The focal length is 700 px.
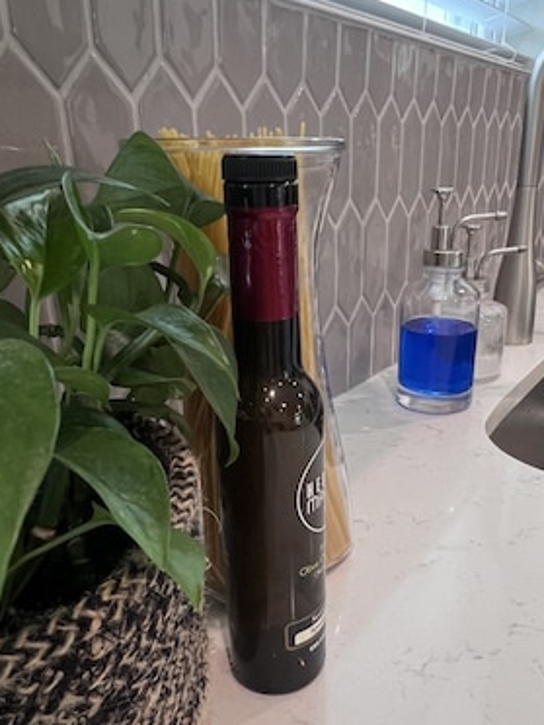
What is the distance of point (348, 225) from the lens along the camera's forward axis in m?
0.78

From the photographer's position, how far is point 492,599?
1.47 feet

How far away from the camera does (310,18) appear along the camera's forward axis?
675 millimetres

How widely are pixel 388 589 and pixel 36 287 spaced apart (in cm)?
34

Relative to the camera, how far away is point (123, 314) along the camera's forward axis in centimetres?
21

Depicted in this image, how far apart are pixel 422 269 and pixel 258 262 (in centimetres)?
56

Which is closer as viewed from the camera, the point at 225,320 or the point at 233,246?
the point at 233,246

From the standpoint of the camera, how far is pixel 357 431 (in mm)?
722

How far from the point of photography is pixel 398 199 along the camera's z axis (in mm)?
874

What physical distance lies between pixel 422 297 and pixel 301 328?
42 centimetres

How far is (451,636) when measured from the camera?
0.42 m

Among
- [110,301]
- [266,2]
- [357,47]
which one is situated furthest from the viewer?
[357,47]

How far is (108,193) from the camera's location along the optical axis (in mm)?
255

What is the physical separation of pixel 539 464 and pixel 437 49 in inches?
22.1

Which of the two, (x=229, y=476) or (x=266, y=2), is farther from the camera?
(x=266, y=2)

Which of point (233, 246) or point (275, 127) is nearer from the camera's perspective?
point (233, 246)

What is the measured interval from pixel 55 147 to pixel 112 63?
0.25ft

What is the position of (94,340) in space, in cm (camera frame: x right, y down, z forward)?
(-5, -1, 23)

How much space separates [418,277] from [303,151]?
551 millimetres

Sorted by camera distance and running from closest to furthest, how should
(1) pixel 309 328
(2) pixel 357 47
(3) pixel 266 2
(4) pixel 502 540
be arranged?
(1) pixel 309 328, (4) pixel 502 540, (3) pixel 266 2, (2) pixel 357 47

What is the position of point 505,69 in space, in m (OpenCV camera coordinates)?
(0.37, -0.45, 1.10)

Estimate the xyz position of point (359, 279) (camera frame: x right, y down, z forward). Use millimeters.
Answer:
(108, -93, 827)

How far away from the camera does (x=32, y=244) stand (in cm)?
22
